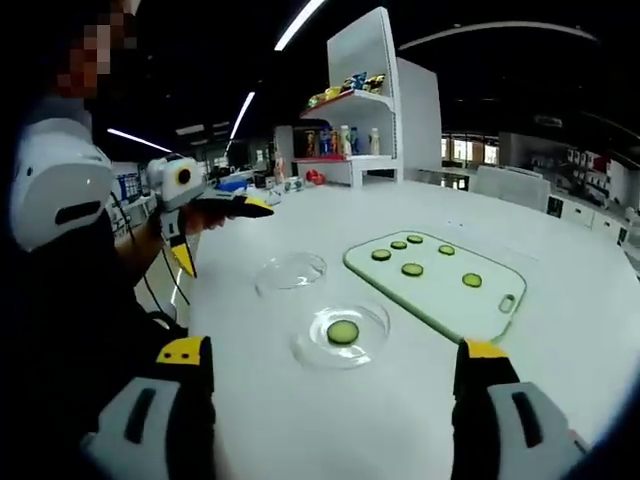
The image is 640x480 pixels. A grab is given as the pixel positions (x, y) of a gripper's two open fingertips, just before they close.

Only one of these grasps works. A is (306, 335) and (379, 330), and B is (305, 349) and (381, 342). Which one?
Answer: A

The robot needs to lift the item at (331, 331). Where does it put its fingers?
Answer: [[316, 334], [368, 331]]

